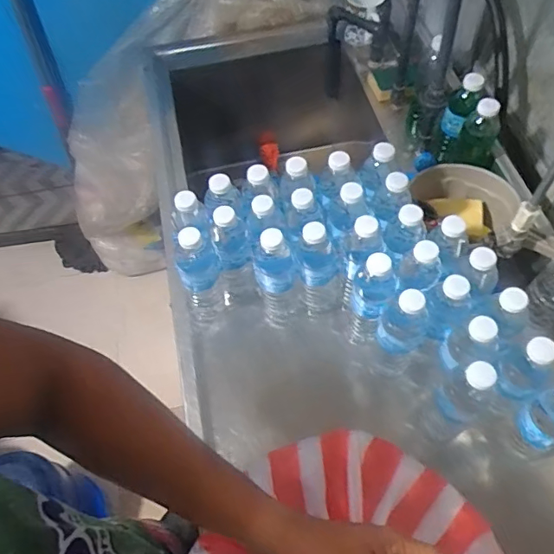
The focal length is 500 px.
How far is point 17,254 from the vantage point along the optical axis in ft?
6.297

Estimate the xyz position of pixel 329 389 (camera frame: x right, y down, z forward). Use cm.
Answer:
(8.0, 17.3, 76.1)

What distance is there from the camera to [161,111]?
4.411 ft

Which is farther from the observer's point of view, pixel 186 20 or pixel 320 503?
pixel 186 20

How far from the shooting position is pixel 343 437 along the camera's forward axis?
52.5 cm

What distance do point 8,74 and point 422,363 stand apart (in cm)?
136.8

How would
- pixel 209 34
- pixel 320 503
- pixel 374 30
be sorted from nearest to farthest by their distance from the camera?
pixel 320 503 → pixel 374 30 → pixel 209 34

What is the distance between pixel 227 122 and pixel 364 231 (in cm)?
80.6

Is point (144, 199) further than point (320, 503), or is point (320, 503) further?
point (144, 199)

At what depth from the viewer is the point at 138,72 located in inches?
52.49

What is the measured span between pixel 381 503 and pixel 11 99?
4.967 ft

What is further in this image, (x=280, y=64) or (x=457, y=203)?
(x=280, y=64)

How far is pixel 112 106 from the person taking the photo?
4.646 ft

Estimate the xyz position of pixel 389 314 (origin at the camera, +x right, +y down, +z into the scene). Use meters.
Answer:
(0.153, 0.051, 0.679)

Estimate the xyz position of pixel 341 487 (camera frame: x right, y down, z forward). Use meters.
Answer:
(0.063, 0.206, 0.487)

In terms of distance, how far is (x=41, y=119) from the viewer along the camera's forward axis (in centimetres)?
149.8

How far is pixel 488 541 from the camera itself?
18.13 inches

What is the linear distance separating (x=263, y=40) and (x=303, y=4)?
0.143 metres

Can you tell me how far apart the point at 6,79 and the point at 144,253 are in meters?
0.643

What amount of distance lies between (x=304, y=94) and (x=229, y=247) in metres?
0.671

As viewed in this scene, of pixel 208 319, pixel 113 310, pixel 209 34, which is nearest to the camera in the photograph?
pixel 208 319

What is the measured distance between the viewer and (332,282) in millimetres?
762

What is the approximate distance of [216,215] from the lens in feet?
2.316
